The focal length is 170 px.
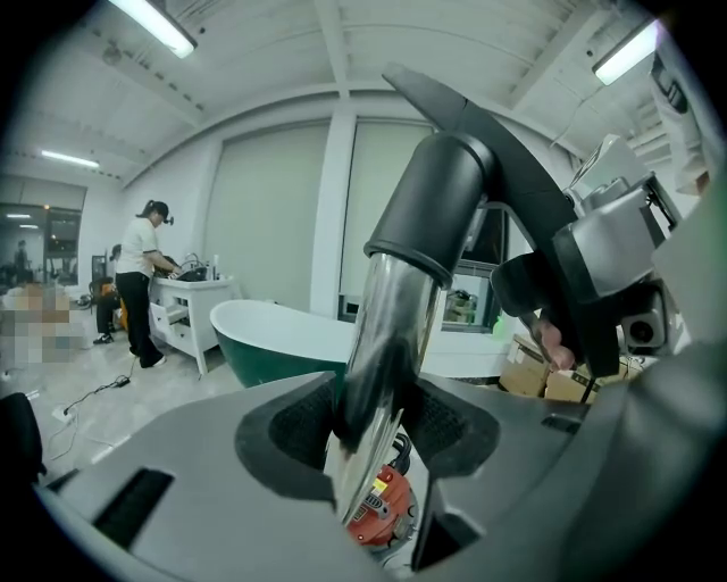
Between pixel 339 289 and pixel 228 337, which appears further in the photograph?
pixel 339 289

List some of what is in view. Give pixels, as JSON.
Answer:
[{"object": "person", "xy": [142, 272]}]

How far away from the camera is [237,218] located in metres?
1.50

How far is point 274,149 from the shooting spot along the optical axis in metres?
1.42

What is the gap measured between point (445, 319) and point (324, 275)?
120.6cm

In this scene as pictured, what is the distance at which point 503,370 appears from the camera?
125.3 cm

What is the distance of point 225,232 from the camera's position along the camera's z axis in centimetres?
151.9

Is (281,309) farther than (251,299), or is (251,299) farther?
(251,299)

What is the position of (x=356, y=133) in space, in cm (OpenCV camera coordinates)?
(-10.0, -153.5, 136.7)

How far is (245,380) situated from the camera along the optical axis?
0.72 metres

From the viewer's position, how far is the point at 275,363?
2.309 feet

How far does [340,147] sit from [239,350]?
168.4 cm

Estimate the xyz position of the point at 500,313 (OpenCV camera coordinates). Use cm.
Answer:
(136.4, 26.1, 147.6)

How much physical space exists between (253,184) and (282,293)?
3.978 ft

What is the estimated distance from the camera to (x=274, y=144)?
1.41 metres

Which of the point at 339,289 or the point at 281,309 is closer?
the point at 281,309

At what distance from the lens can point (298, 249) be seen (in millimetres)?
1499

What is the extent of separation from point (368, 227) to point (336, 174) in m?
0.54
